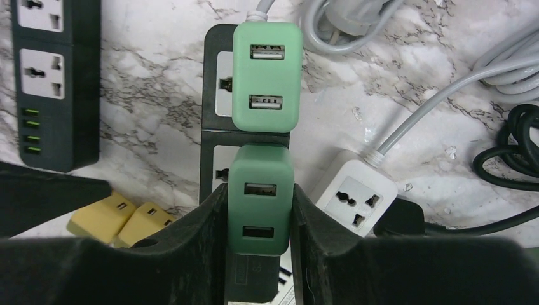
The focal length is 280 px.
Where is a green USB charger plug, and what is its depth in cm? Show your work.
Position in the image: (260, 174)
Endpoints: (228, 198), (292, 200)
Apparent span = √((292 - 228)² + (200 - 198)²) = 64 px
True span ≈ 2.6 cm
Depth = focal length · true span / apparent span = 280 · 2.6 / 64 = 11.4 cm
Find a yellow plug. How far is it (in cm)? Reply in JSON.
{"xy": [150, 218], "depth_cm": 24.0}
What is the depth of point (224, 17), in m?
0.22
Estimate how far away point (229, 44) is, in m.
0.15
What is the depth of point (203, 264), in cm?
8.6
